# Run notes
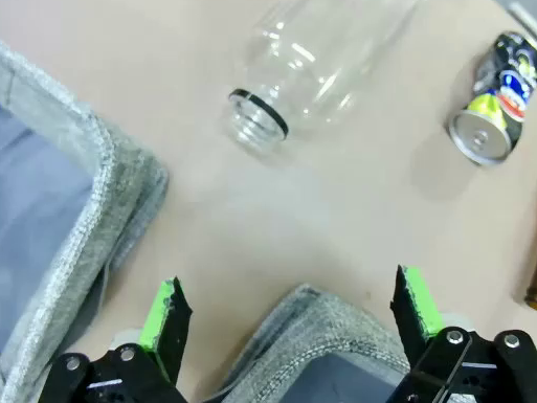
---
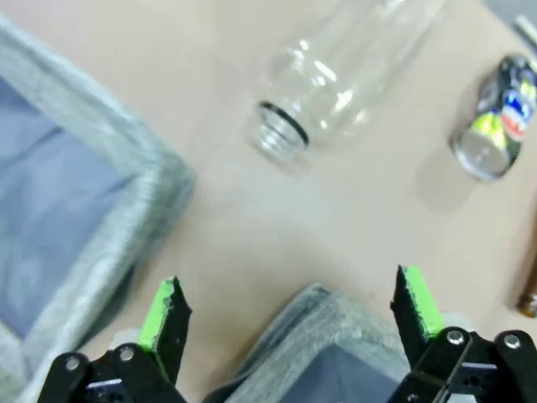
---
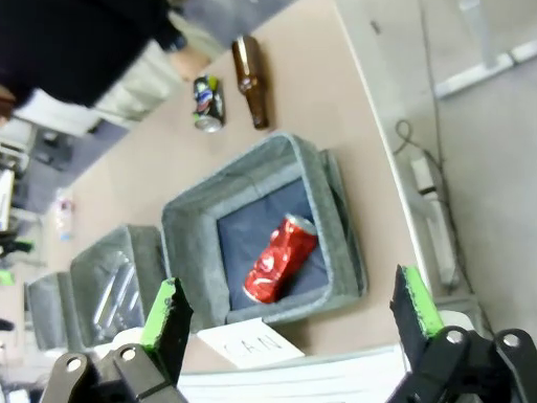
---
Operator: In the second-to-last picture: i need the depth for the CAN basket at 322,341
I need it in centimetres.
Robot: about 17.9 cm
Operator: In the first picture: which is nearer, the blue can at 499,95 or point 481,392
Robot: point 481,392
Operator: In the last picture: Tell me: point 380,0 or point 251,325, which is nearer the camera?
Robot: point 251,325
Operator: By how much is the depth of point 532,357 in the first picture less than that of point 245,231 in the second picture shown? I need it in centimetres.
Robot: 19.2 cm
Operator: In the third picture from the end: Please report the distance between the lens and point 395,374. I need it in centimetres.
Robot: about 23.6 cm
